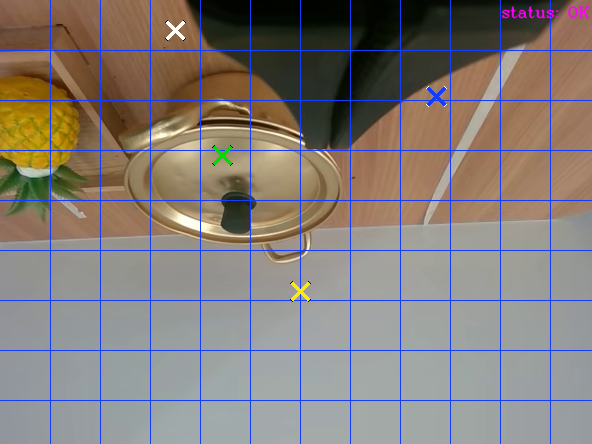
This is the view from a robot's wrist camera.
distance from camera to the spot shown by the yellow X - 46.3 centimeters.
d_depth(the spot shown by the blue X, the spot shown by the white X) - 5.6 centimeters.
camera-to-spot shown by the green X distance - 24.9 centimeters.
